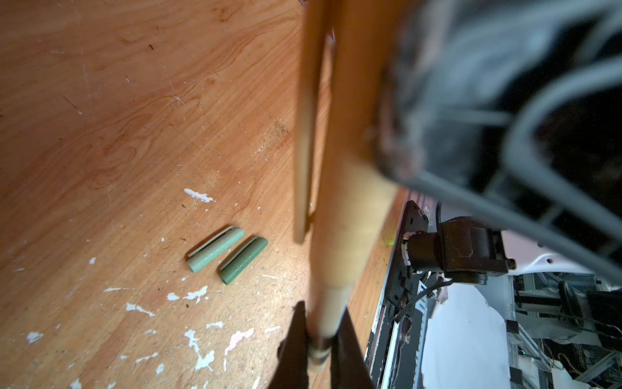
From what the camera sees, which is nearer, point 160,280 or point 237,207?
point 160,280

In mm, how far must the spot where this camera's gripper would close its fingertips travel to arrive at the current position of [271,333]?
184

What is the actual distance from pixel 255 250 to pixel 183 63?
21.8 cm

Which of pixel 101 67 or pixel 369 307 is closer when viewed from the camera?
pixel 101 67

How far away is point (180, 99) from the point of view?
0.795ft

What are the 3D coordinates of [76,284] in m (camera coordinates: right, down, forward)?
(-0.183, 0.070, 0.167)

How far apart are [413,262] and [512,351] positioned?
0.491 meters

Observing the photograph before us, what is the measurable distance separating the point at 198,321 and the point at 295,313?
0.579 feet

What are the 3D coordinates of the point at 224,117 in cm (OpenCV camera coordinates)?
(-11.3, -7.9, 26.6)

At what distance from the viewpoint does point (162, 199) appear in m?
0.211

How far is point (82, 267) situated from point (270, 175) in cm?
18.3

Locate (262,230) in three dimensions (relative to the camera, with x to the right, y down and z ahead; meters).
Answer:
(-0.064, 0.050, 0.262)

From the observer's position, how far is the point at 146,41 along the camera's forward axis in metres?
0.236

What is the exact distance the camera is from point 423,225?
18.09 inches

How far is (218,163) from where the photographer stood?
25.0 cm

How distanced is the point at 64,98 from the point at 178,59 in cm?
10.9

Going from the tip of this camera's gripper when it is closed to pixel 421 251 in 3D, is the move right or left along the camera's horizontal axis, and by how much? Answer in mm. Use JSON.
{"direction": "right", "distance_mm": 174}

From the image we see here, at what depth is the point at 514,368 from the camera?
55.0 cm

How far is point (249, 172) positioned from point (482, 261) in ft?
1.063

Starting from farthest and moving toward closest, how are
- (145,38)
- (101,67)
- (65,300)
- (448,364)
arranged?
(448,364) → (145,38) → (101,67) → (65,300)

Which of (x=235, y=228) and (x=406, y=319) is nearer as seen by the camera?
(x=235, y=228)

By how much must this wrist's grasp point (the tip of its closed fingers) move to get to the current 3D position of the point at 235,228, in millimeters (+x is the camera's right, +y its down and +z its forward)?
(-87, -9, 142)

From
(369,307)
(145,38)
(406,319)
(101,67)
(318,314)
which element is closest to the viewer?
(318,314)

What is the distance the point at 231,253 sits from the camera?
9.29 inches

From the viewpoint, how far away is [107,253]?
18.0 centimetres

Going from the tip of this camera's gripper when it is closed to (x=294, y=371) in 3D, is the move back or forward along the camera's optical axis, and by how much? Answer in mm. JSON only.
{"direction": "back", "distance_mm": 34}

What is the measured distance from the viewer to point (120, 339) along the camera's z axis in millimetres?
174
